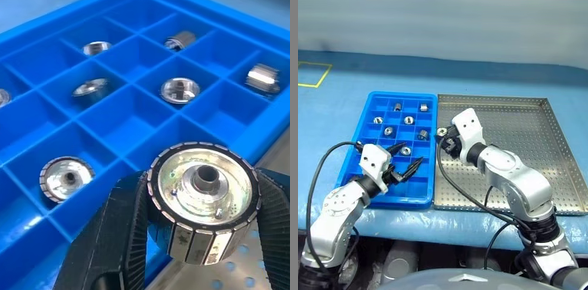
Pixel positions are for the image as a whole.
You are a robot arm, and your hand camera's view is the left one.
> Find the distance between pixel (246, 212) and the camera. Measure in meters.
0.083
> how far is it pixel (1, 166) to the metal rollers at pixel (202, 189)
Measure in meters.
0.162
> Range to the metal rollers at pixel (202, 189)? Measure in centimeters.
8.6
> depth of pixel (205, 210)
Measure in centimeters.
8.2
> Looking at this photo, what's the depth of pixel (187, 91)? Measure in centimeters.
26.6
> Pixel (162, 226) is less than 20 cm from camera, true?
yes
